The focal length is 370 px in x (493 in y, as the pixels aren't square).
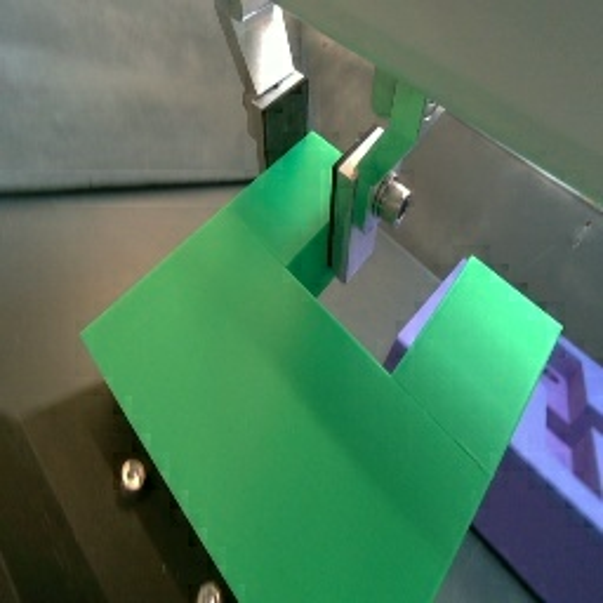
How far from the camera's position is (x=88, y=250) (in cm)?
25.3

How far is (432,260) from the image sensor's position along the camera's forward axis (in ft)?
1.696

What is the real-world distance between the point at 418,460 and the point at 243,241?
2.78 inches

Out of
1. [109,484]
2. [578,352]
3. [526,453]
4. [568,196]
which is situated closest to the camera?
[109,484]

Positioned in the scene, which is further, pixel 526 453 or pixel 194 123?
pixel 194 123

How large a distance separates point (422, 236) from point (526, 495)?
351 millimetres

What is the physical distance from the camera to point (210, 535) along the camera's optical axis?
3.24 inches

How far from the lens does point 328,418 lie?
94 mm

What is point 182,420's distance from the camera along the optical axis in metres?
0.094

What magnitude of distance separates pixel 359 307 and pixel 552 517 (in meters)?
0.196

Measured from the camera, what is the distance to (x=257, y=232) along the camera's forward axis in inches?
4.77

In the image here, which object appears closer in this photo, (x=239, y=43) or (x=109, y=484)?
(x=239, y=43)

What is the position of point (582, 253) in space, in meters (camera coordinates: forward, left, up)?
(0.421, -0.334, 0.042)

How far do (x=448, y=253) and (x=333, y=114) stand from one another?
0.756 ft

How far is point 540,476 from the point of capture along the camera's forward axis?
200mm

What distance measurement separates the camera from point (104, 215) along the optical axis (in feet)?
0.940

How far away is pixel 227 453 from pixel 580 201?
495 mm

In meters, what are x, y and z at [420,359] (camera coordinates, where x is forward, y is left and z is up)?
(0.100, -0.034, -0.012)

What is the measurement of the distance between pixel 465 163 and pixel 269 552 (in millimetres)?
495

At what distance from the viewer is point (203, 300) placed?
0.361 feet

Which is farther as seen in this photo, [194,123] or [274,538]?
[194,123]

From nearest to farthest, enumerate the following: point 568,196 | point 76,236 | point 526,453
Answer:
point 526,453, point 76,236, point 568,196

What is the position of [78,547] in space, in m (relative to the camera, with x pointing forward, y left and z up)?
(0.135, 0.080, -0.069)
